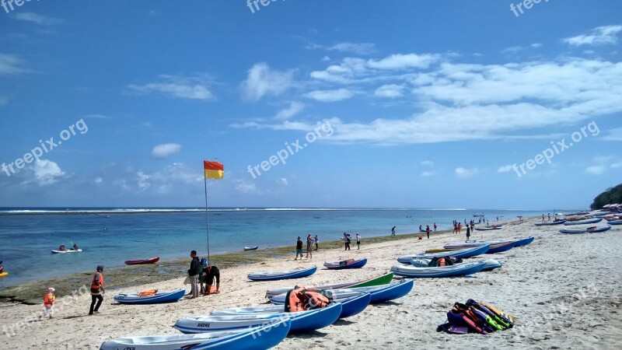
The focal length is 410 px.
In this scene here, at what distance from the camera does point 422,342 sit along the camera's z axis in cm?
831

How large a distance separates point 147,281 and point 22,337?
37.5 ft

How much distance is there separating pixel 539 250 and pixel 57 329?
2350 cm

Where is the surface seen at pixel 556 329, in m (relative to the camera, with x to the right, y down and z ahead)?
(5.21, 3.28, 8.72)

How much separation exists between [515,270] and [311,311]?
11.4m

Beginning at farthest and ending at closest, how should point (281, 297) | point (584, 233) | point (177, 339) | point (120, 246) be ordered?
point (120, 246) > point (584, 233) > point (281, 297) > point (177, 339)

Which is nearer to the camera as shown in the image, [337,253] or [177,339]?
[177,339]

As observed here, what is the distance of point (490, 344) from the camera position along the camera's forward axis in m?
7.94

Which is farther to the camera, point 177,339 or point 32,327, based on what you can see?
point 32,327

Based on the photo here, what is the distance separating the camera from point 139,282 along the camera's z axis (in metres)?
22.5

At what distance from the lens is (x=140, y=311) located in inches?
556

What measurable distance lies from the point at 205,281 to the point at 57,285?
11110mm

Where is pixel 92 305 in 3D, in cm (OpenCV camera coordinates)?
(-742, 441, 1391)

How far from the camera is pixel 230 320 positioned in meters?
8.95

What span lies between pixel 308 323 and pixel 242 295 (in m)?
6.91

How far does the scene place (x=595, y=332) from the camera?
836cm

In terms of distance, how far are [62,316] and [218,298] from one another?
5246mm

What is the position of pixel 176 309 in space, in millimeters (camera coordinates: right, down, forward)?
(-4425, 4451, 13547)

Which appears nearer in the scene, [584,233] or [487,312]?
[487,312]

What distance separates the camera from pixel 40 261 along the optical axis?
32.1 metres

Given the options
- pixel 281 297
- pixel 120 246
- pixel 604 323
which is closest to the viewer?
pixel 604 323

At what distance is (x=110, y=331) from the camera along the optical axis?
11.3 meters

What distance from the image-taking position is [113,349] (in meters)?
7.68
